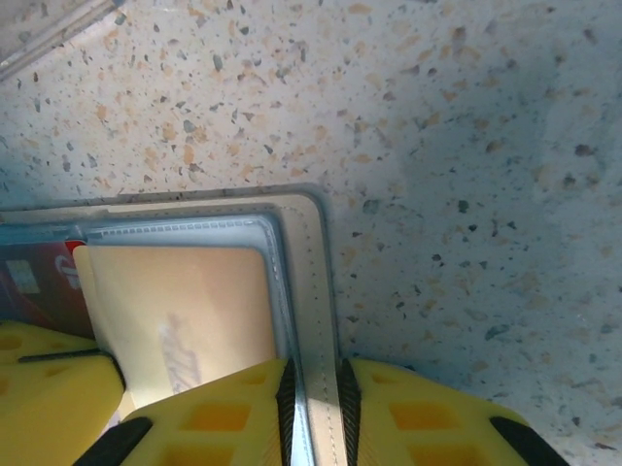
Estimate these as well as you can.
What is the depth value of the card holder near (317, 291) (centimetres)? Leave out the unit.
8.9
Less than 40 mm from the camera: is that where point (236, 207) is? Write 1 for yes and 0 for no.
0
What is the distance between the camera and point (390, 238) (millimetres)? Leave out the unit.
80
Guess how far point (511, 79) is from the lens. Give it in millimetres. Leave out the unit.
64
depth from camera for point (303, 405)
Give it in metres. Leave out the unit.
0.099
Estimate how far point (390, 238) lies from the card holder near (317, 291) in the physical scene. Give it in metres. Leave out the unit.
0.022
